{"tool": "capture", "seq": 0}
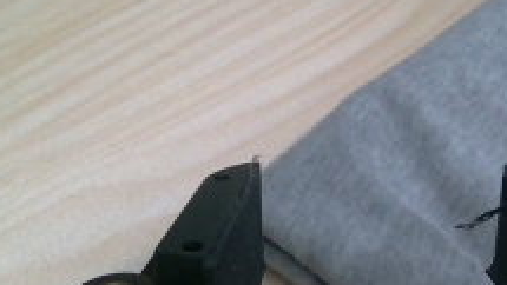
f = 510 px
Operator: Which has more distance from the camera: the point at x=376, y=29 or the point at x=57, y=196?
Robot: the point at x=376, y=29
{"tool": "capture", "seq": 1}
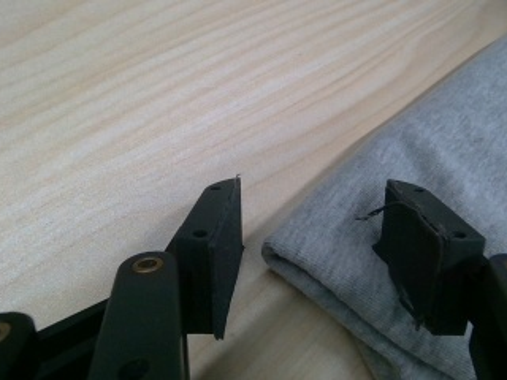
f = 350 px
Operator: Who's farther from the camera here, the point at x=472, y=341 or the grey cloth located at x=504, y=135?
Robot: the grey cloth located at x=504, y=135
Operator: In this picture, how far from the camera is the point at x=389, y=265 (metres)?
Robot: approx. 0.085 metres
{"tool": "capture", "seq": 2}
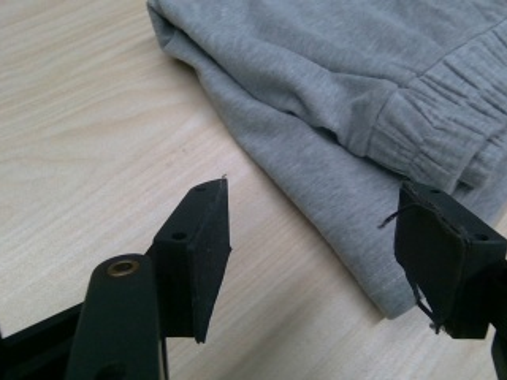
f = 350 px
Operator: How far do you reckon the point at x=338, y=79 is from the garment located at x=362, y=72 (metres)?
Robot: approx. 0.012 metres
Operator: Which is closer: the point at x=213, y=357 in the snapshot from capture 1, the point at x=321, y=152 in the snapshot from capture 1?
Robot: the point at x=213, y=357 in the snapshot from capture 1
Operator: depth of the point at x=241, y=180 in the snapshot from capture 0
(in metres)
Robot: approx. 0.095 metres
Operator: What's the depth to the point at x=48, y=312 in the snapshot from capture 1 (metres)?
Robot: approx. 0.098 metres
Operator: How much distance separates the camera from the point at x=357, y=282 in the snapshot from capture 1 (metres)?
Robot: approx. 0.083 metres
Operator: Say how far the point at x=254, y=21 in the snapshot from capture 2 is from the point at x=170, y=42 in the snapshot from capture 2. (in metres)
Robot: approx. 0.048 metres
